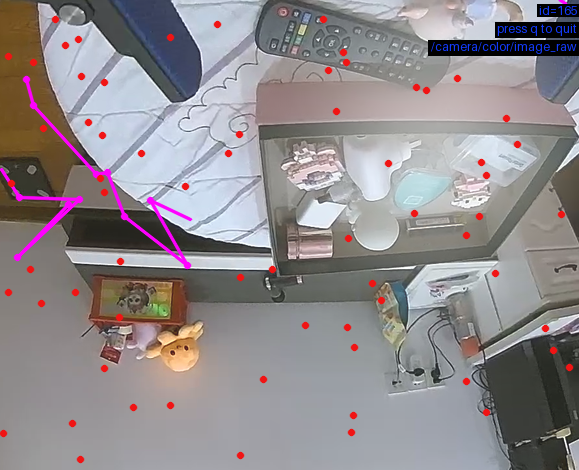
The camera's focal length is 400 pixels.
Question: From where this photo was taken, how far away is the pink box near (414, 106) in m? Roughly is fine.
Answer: 0.29

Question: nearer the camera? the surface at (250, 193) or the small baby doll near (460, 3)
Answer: small baby doll near (460, 3)

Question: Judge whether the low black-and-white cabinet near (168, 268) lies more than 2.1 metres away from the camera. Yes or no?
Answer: no

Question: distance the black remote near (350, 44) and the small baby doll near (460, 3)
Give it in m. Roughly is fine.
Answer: 0.08

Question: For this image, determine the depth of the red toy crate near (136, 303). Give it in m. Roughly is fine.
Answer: 1.23

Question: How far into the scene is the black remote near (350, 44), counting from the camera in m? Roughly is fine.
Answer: 0.26

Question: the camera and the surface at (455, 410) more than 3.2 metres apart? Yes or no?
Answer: no

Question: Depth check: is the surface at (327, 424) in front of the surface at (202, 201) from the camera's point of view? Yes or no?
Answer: no

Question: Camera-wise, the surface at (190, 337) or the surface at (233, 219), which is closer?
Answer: surface at (233, 219)

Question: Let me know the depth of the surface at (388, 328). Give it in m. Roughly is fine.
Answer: 1.41

